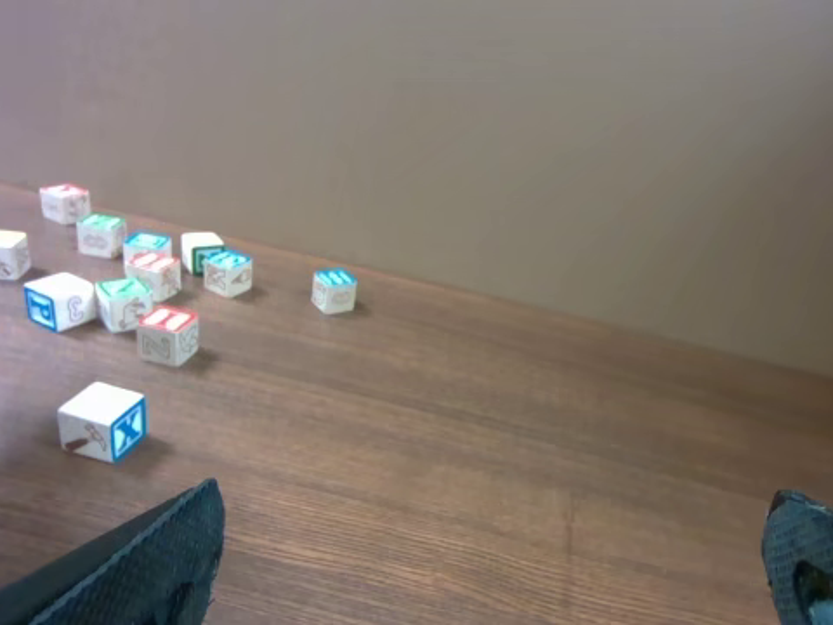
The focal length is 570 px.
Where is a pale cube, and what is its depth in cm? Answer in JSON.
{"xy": [101, 417], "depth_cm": 30.3}
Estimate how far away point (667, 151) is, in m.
0.571
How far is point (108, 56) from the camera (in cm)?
56.1
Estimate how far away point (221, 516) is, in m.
0.097
